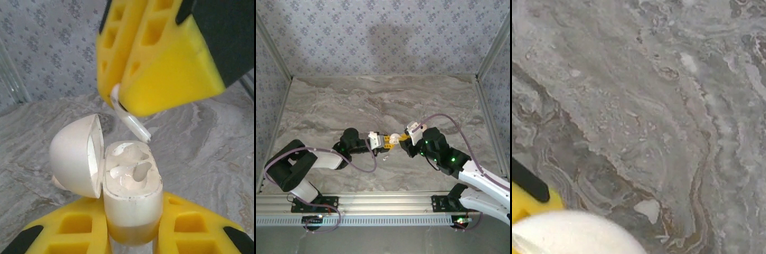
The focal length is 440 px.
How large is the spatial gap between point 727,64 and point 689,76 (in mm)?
41

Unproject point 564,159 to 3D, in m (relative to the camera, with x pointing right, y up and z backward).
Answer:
(-0.063, -0.028, -0.369)

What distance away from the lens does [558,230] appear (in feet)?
0.32

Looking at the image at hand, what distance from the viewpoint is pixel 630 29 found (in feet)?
1.61

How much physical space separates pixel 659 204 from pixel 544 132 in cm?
12.7

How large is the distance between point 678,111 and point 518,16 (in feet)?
0.79

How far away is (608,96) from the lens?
42.0 centimetres

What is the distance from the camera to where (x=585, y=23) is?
50.4cm

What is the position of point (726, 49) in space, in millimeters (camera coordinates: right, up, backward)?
(88, 77, -461)

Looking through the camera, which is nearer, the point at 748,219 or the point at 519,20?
the point at 748,219

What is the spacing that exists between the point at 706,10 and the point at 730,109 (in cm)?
15.6

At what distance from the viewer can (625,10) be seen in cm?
51.8

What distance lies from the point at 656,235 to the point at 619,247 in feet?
0.73

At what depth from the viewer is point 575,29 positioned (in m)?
0.50

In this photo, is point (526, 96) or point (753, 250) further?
point (526, 96)

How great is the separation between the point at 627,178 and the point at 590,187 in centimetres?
3.1

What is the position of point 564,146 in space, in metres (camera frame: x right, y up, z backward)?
(-0.064, -0.017, -0.379)

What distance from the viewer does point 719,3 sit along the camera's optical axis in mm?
517

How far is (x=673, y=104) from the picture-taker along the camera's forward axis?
16.10 inches

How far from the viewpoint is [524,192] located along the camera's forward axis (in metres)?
0.11

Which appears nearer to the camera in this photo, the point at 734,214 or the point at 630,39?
the point at 734,214

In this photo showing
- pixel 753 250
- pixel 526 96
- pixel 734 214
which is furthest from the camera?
pixel 526 96

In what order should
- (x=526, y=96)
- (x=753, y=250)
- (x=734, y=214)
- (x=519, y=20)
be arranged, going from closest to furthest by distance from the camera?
(x=753, y=250)
(x=734, y=214)
(x=526, y=96)
(x=519, y=20)
